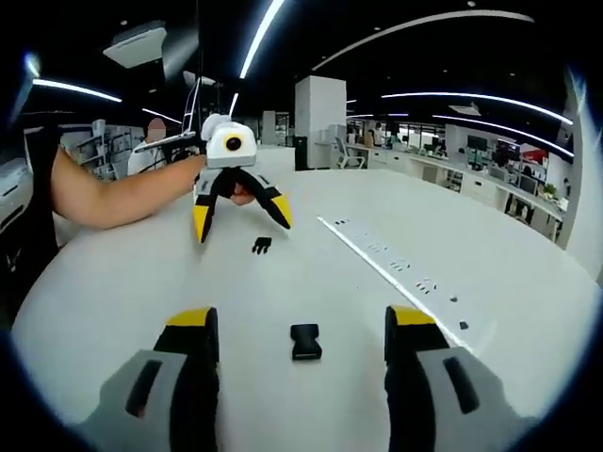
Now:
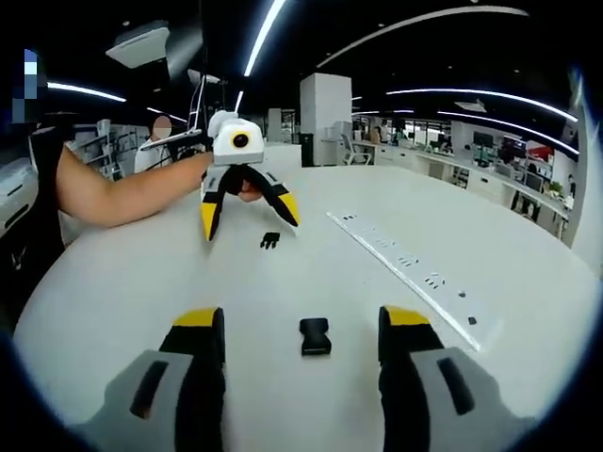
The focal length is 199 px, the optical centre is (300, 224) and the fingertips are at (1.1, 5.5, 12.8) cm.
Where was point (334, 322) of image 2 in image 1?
[325, 327]
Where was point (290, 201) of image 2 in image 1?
[283, 203]
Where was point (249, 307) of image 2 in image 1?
[241, 312]
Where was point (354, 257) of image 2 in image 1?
[346, 262]
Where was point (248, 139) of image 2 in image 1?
[241, 142]
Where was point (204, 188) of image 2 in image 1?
[197, 191]
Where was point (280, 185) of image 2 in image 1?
[272, 187]
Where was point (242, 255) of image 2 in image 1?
[234, 259]
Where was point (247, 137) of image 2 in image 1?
[240, 140]
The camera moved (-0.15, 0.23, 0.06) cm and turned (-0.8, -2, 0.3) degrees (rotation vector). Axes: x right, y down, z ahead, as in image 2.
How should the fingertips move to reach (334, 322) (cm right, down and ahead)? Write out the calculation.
Match in image 1: (325, 327)
Lens distortion: small
With the camera's turn undone = (325, 327) rotated by (0.8, 2, -0.3) degrees = (332, 324)
Parallax in x = 332 - 334 = -2 px, too small to triangulate
Depth ≈ 13.7 cm
Right of the camera ≈ 2.6 cm
Down from the camera ≈ 7.5 cm
From the fingertips = (right, down, depth) - fingertips = (2.6, 7.5, 13.7) - (1.1, 5.5, 12.8) = (1.5, 2.0, 0.9) cm
If I closed now, would that point be between the fingertips? no
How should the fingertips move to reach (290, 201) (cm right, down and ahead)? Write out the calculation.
Match in image 1: (283, 203)
Lens distortion: small
With the camera's turn undone = (283, 203) rotated by (0.8, 2, -0.3) degrees = (290, 200)
Parallax in y = 200 - 201 = -1 px, too small to triangulate
Depth ≈ 26.9 cm
Right of the camera = (x - centre x) * depth / focal length = (290 - 300) * 26.9 / 199 = -1.4 cm
Down from the camera = (y - centre y) * depth / focal length = (201 - 224) * 26.9 / 199 = -3.1 cm
From the fingertips = (right, down, depth) - fingertips = (-1.4, -3.1, 26.9) - (1.1, 5.5, 12.8) = (-2.5, -8.6, 14.1) cm
If I closed now, would that point be between the fingertips? no
